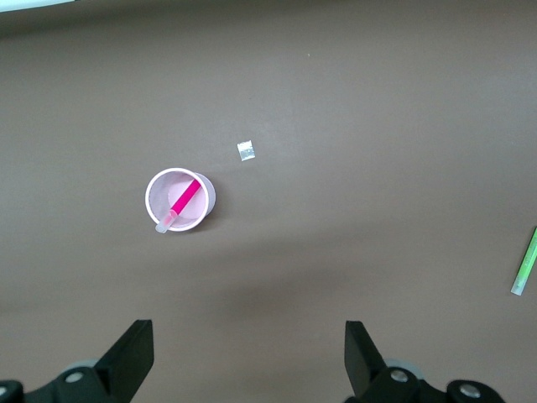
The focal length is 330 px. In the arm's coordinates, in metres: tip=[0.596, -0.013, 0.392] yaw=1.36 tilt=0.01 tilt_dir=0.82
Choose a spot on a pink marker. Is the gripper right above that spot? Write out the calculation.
Pink marker: at (179, 205)
Spot straight below the gripper: (262, 219)
Gap right in the image ≈ -0.122 m
Gap up in the image ≈ 0.034 m
Image right, in the arm's axes = (cos(yaw), sin(yaw)) = (cos(1.36), sin(1.36)) = (0.209, 0.978)
Image up, in the arm's axes = (-sin(yaw), cos(yaw)) = (-0.978, 0.209)
Move = gap right * image right + gap up * image up = -0.122 * (0.209, 0.978) + 0.034 * (-0.978, 0.209) = (-0.059, -0.112) m
Target = tip + move = (0.596, -0.013) + (-0.059, -0.112) = (0.537, -0.125) m
Distance to move = sqrt((-0.059)^2 + (-0.112)^2) = 0.127 m
Lined up (within 0.02 m)? 0.127 >= 0.02, so no
